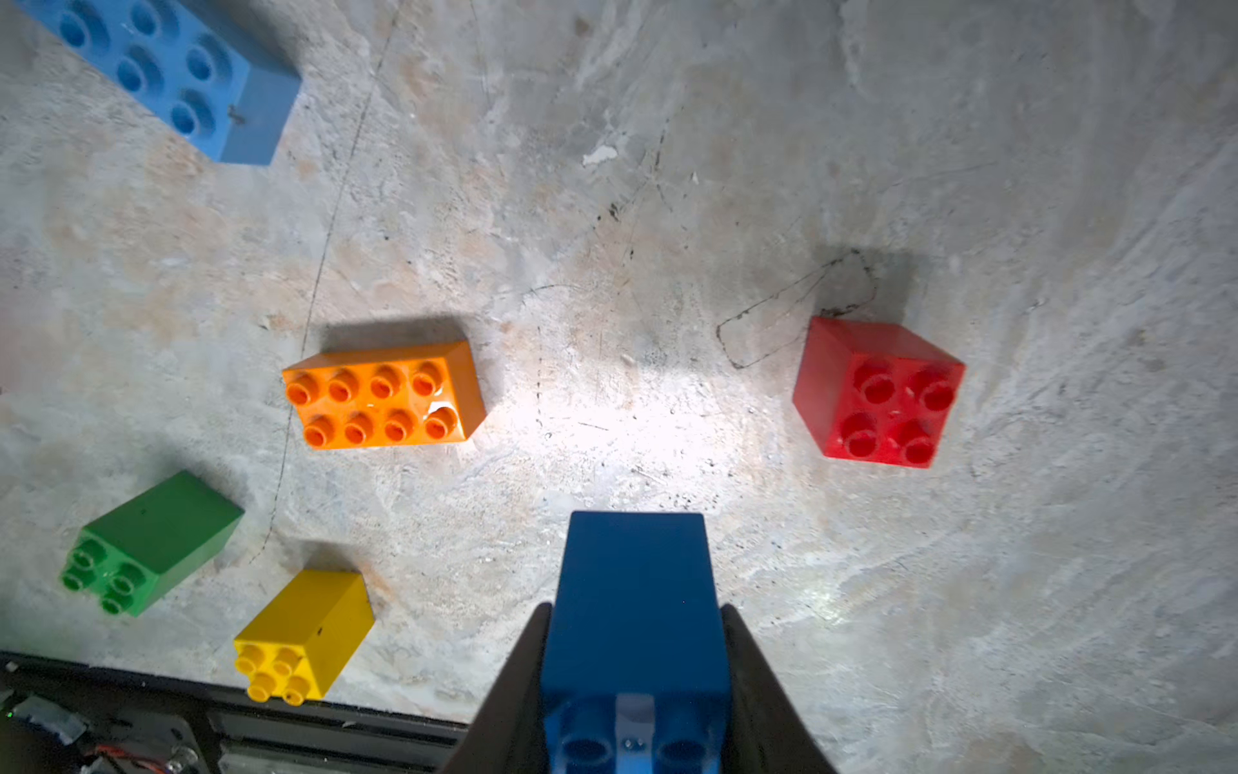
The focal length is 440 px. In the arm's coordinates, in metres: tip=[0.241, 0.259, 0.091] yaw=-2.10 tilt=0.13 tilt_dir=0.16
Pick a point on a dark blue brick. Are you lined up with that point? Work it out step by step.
Dark blue brick: pixel (633, 575)
Spot straight below the gripper: (633, 630)
Offset right in the picture: about 0.000 m
Offset up in the picture: about 0.015 m
Picture right, in the arm's axes = (cos(yaw), sin(yaw)) = (cos(-2.10), sin(-2.10)) = (-0.505, -0.863)
Picture up, in the arm's axes = (-sin(yaw), cos(yaw)) = (0.863, -0.505)
Move = offset right * picture right + offset up * picture up = 0.000 * (-0.505, -0.863) + 0.015 * (0.863, -0.505) = (0.013, -0.008) m
Goal = tip + move = (0.241, 0.259) + (0.013, -0.008) = (0.254, 0.251) m
Length of the move = sqrt(0.013^2 + (-0.008)^2) = 0.015 m
Lined up (within 0.02 m)? 0.015 < 0.02, so yes
